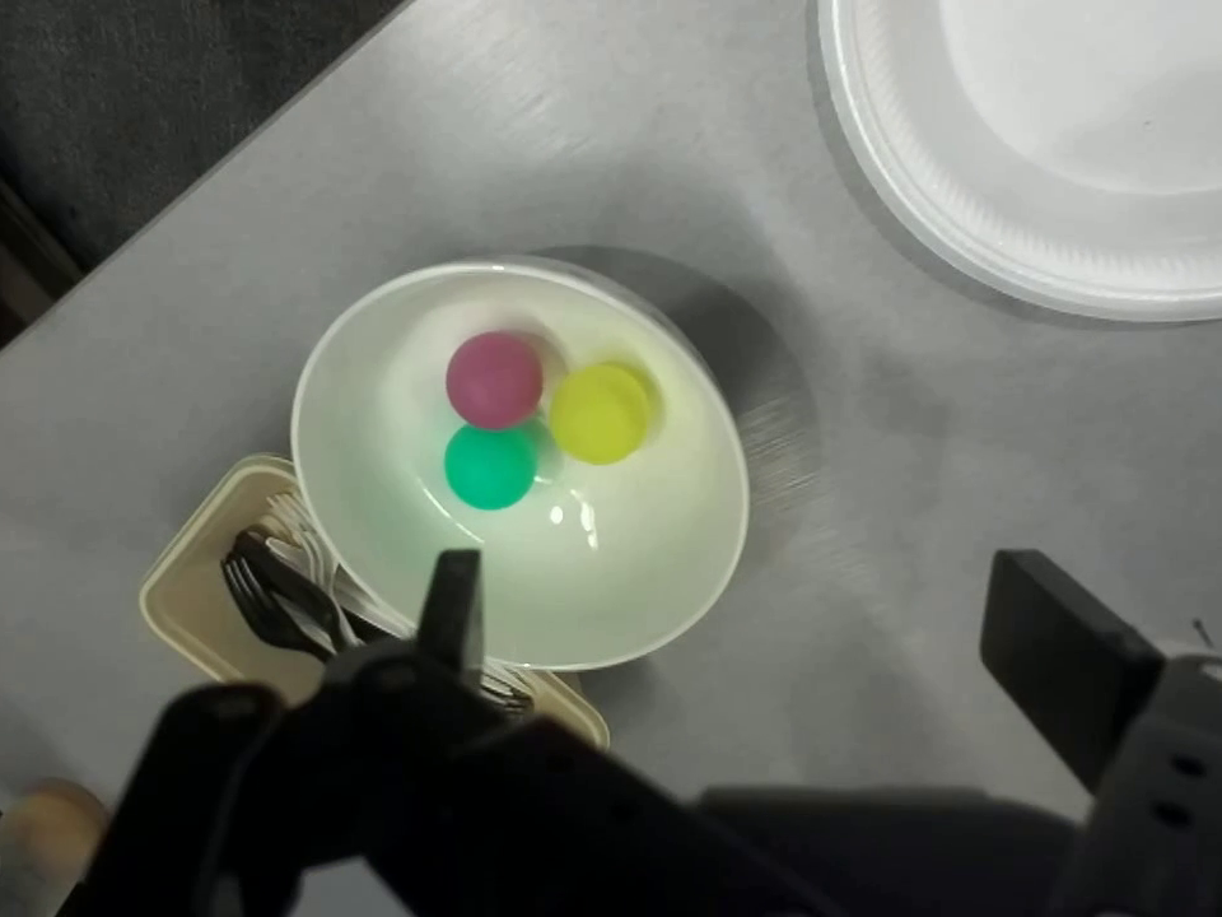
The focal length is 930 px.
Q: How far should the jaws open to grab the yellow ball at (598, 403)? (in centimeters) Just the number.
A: 4.1
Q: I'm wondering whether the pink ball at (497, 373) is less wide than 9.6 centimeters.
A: yep
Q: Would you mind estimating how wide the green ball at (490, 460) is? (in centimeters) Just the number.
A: 3.8
